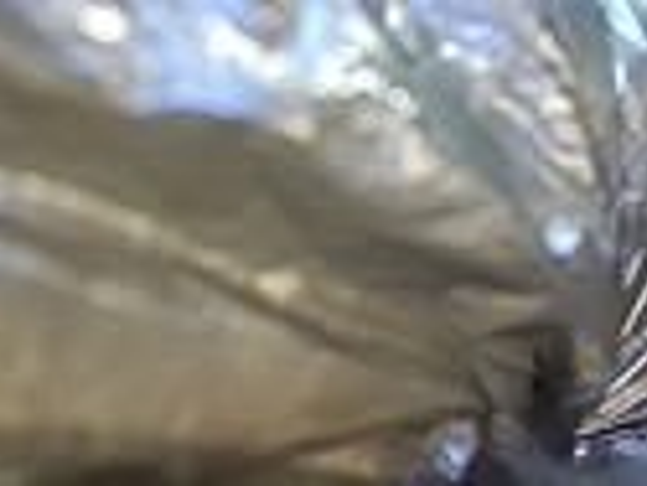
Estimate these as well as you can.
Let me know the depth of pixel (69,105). It's 2.5 in away.
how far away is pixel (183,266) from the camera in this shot 2.9 in.
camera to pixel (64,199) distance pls Close to 2.6 in.
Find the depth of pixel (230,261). It's roughly 2.9 in from the lens.
